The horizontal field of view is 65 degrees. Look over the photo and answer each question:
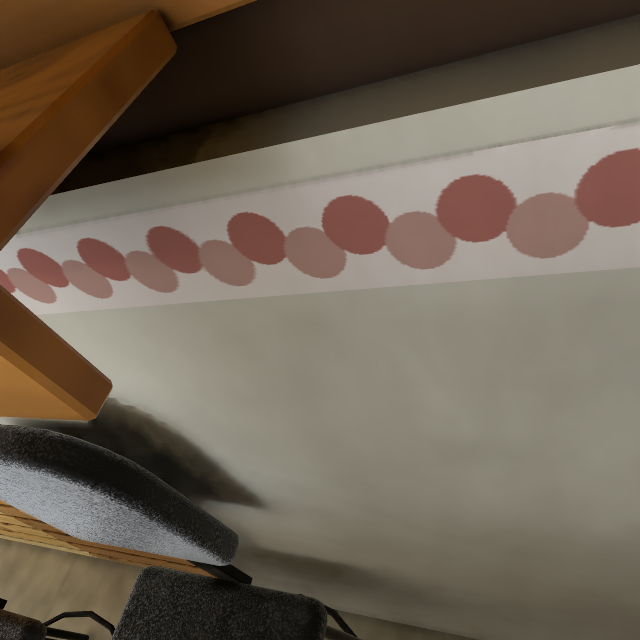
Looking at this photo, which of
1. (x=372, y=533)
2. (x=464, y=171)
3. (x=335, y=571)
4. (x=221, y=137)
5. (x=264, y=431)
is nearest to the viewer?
(x=464, y=171)

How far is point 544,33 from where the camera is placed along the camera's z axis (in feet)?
0.785

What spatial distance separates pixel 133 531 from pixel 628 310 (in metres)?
0.669

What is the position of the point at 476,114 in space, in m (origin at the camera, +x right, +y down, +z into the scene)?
(0.072, -0.095, 0.232)

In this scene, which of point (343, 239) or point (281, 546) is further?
point (281, 546)

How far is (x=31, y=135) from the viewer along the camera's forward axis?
17.1cm

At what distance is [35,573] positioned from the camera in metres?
1.929

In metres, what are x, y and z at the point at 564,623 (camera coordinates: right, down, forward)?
(0.465, 0.578, 0.952)

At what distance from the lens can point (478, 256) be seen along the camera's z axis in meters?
0.296

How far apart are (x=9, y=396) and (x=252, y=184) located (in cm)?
17.1

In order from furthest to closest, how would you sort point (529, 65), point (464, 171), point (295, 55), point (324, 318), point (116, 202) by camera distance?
1. point (324, 318)
2. point (116, 202)
3. point (295, 55)
4. point (464, 171)
5. point (529, 65)

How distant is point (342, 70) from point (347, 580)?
3.601 ft

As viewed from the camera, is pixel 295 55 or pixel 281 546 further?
pixel 281 546

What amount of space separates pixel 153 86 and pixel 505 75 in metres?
0.208

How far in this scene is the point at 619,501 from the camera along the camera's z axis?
503 millimetres

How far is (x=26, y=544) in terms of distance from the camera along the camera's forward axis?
6.684 feet

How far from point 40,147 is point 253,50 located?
0.151 metres

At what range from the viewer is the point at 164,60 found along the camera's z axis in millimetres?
233

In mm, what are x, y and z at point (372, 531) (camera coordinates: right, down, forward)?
(82, 329, 778)

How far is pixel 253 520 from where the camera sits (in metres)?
0.894

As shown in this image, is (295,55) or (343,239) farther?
(343,239)

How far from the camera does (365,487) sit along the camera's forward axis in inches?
25.10

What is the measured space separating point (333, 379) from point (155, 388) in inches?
8.68
